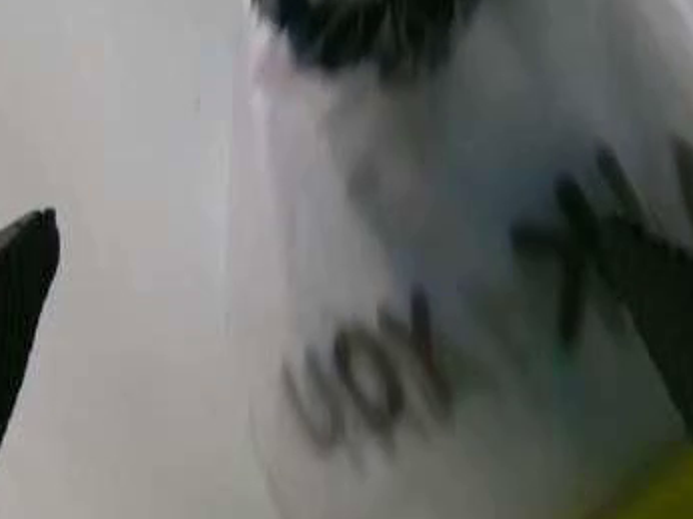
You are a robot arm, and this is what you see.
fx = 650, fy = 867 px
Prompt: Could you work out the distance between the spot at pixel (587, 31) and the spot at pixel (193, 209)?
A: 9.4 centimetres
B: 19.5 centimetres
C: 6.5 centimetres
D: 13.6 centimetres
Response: B: 19.5 centimetres

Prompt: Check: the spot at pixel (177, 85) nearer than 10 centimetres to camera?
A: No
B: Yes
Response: A: No

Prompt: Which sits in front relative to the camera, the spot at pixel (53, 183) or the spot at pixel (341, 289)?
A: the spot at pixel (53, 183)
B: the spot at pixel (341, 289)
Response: B: the spot at pixel (341, 289)

